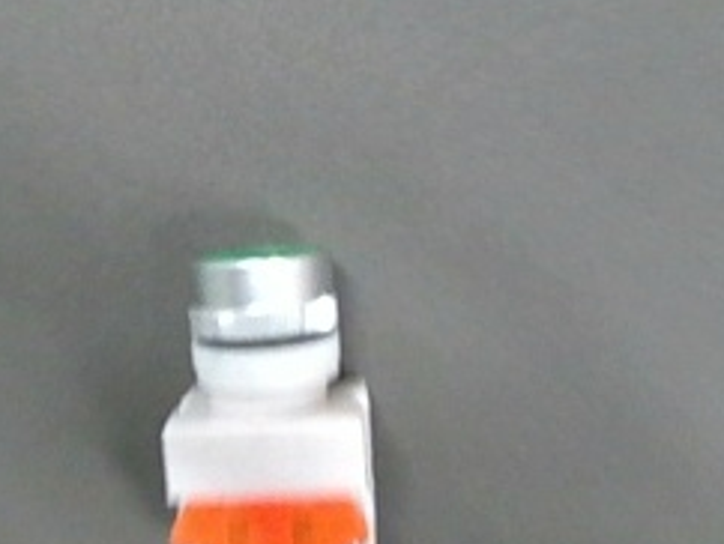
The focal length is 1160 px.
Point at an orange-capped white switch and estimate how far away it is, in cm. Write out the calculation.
Position in the image: (267, 443)
Endpoints: (165, 431), (368, 422)
Apparent size = √((368 − 165)² + (431 − 422)²) = 203 px
Actual size ≈ 3.7 cm
Distance from the camera = focal length × actual size ÷ apparent size = 1160 × 3.7 ÷ 203 = 21.1 cm
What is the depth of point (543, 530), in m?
0.241
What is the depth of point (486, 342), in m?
0.233
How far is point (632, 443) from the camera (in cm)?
23.6
